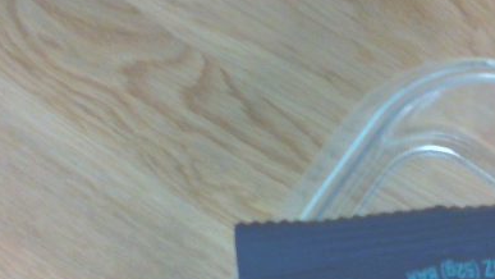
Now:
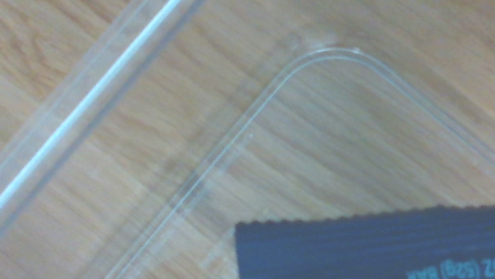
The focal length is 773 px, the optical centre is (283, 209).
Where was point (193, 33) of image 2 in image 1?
[312, 144]
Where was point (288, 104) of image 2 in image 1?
[390, 192]
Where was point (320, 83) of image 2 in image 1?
[413, 174]
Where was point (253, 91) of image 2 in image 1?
[362, 185]
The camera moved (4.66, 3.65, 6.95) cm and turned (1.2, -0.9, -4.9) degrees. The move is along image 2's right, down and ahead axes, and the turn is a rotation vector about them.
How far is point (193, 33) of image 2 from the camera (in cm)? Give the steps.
In image 1: (312, 144)
Lens distortion: small
Corrected for the turn = (312, 144) rotated by (-1.2, 0.9, 4.9) degrees = (329, 163)
Shift in x = 329 - 193 = 136 px
Pixels from centre = 329 - 283 = 46 px
Depth = (focal length * move right - pixels from centre * move ahead) / shift = (773 * 4.66 - 46 * 6.95) / 136 = (3602.18 - 319.7) / 136 = 3282.48 / 136 = 24.1 cm
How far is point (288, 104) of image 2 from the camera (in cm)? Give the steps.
In image 1: (390, 192)
Lens distortion: small
Corrected for the turn = (390, 192) rotated by (-1.2, 0.9, 4.9) degrees = (403, 218)
Shift in x = 403 - 288 = 115 px
Pixels from centre = 403 - 283 = 120 px
Depth = (focal length * move right - pixels from centre * move ahead) / shift = (773 * 4.66 - 120 * 6.95) / 115 = (3602.18 - 834) / 115 = 2768.18 / 115 = 24.1 cm
